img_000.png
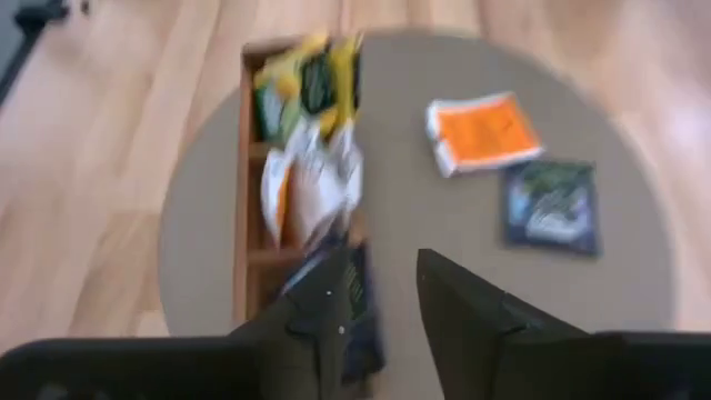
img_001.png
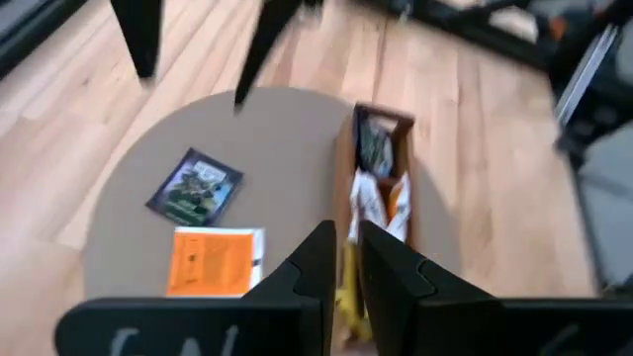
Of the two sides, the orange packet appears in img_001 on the left.
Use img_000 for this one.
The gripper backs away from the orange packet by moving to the left.
